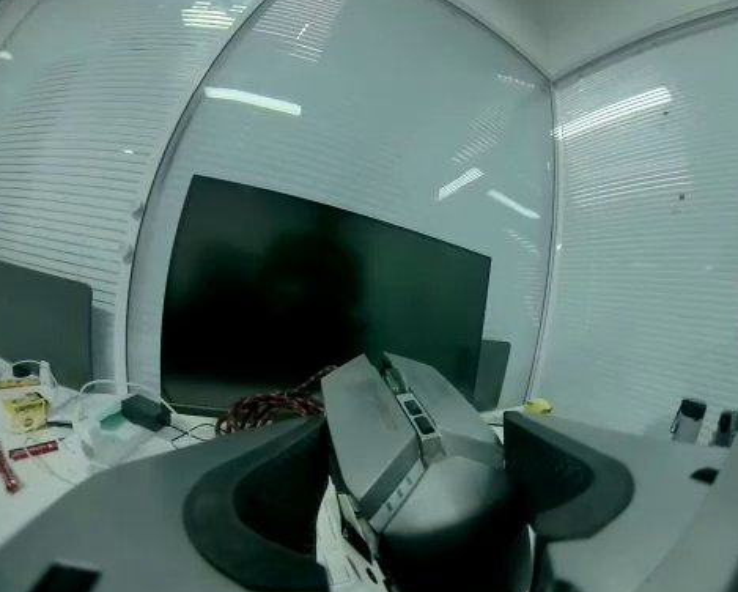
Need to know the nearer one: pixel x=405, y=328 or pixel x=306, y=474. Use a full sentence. Of pixel x=405, y=328 and pixel x=306, y=474, the camera is closer to pixel x=306, y=474.
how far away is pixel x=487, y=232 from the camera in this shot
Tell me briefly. The camera sees pixel x=487, y=232 at a depth of 687mm.
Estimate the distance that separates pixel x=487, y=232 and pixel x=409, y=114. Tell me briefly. Between pixel x=487, y=232 and pixel x=409, y=114, the distance is 434mm.
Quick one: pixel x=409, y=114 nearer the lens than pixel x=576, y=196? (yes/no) yes
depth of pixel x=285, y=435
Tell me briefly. The depth at pixel x=285, y=435 is 81mm.
